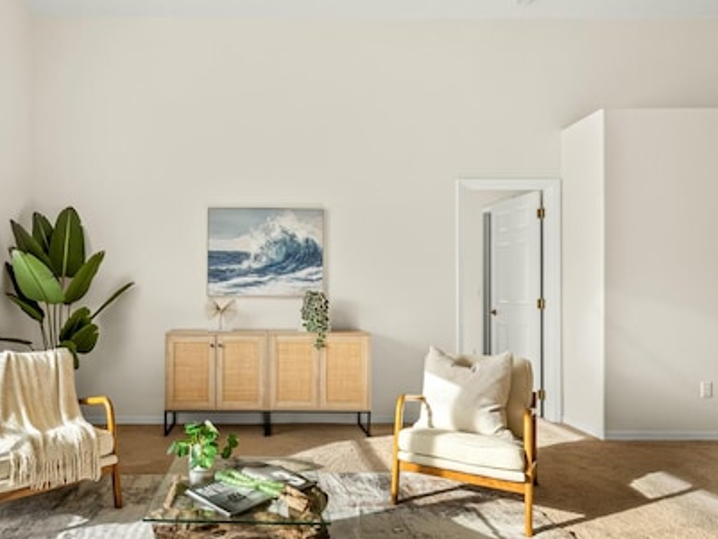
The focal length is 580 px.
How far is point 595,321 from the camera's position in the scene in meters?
5.27

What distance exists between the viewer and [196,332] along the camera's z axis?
16.1 feet

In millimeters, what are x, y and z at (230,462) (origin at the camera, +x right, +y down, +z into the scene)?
(-630, 940, 2732)

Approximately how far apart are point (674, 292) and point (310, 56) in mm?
3790

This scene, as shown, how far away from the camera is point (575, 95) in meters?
5.79

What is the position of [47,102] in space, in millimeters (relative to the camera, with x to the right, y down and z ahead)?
(-2903, -1556, 5057)

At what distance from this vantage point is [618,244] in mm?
5211

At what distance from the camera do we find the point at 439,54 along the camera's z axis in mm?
5630

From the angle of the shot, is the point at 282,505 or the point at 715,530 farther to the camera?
the point at 715,530

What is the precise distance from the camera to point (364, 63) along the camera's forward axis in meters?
5.53

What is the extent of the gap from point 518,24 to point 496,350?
3.43m

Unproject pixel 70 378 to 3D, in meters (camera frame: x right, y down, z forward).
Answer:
(-1.80, 0.68, 3.38)

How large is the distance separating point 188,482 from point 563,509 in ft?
7.26

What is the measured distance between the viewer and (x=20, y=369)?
10.4 ft

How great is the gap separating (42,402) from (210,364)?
1.71 metres

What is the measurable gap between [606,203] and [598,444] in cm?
199

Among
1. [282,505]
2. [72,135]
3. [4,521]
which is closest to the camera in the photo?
[282,505]

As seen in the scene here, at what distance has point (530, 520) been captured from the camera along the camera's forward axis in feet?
10.1

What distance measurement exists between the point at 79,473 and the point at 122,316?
2.37 m

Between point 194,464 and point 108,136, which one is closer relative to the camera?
point 194,464

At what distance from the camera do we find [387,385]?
18.0 ft

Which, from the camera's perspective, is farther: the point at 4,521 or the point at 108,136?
the point at 108,136

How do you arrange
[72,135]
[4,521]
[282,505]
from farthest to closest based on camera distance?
[72,135] > [4,521] > [282,505]
